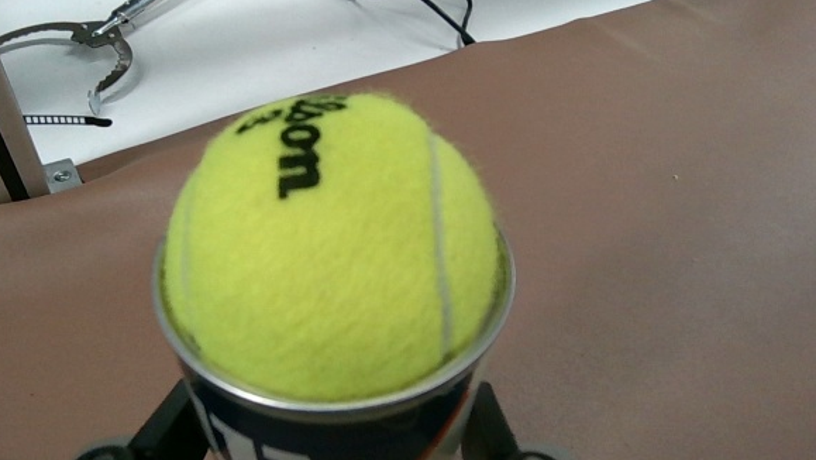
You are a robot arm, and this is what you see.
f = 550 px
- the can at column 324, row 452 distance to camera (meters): 0.10
